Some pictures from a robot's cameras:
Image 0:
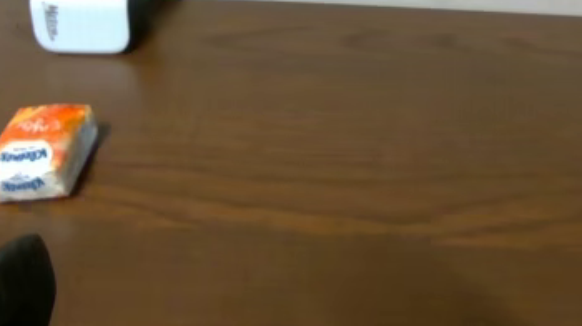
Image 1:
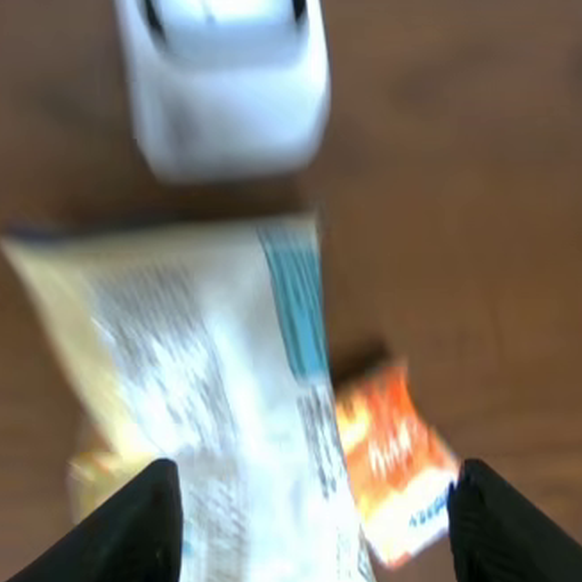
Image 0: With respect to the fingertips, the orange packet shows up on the left side of the frame.
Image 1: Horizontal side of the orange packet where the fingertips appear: left
